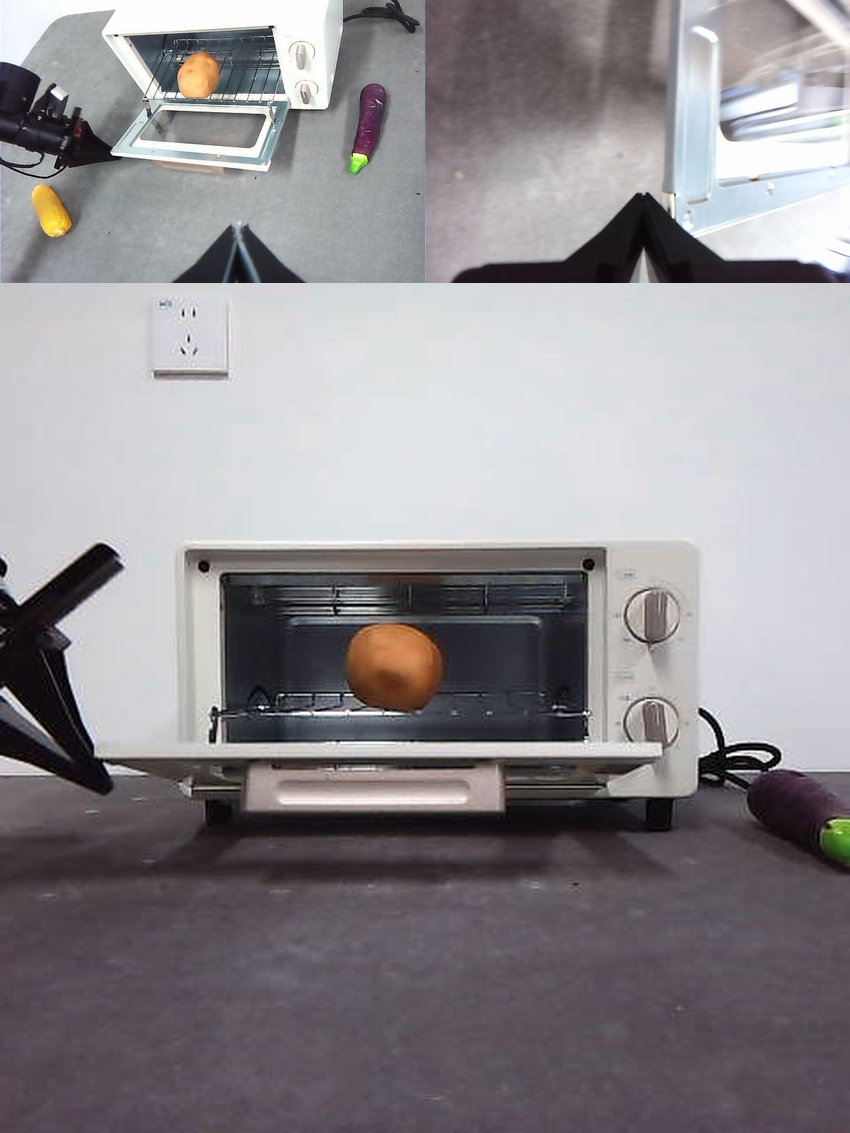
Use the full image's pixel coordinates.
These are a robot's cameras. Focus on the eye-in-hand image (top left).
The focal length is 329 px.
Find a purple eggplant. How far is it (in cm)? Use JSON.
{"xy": [368, 122], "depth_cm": 52.9}
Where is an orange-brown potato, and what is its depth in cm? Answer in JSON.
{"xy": [197, 75], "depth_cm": 52.9}
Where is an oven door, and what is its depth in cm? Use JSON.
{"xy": [193, 152], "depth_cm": 56.5}
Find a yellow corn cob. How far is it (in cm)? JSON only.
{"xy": [51, 210], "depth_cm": 59.8}
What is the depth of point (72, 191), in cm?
65.6
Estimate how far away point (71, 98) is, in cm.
81.1
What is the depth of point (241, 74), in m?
0.631
